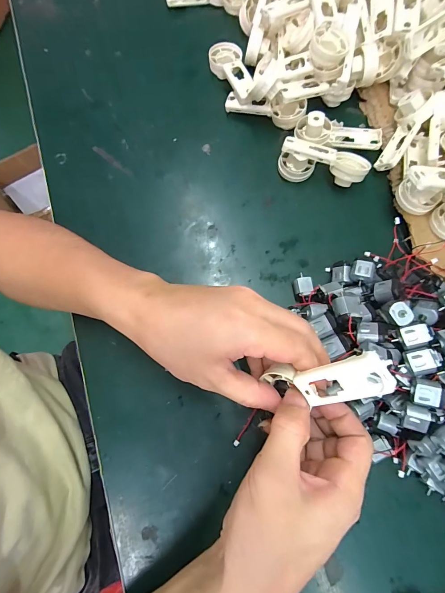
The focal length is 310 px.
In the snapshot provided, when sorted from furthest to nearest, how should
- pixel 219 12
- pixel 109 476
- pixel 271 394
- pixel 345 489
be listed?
1. pixel 219 12
2. pixel 109 476
3. pixel 271 394
4. pixel 345 489

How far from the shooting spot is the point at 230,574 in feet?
0.549

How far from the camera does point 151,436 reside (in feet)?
0.953

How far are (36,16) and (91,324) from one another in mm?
454

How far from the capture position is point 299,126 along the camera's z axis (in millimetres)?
354

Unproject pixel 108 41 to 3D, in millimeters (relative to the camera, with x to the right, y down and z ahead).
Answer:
(-154, -346, 419)

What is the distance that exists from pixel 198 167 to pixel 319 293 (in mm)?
205

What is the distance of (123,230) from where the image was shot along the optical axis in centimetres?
34.7

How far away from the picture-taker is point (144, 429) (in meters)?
0.292

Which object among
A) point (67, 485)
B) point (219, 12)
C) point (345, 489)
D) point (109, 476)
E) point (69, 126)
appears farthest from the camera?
point (219, 12)

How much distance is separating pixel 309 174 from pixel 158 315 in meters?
0.250

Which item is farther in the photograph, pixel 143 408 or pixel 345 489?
pixel 143 408

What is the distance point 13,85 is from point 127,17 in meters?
1.440

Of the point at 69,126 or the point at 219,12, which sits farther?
the point at 219,12

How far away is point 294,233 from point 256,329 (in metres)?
0.183

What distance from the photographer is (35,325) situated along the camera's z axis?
1.097 m

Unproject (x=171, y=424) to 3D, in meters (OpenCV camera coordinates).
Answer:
(-0.049, 0.121, 0.293)

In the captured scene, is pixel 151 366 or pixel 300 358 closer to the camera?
pixel 300 358

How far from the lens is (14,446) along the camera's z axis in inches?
11.86

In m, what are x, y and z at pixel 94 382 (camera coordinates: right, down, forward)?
(-0.126, 0.084, 0.306)

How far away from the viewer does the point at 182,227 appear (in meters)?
0.348

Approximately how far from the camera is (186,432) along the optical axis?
291 mm

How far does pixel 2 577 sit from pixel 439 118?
61.4cm
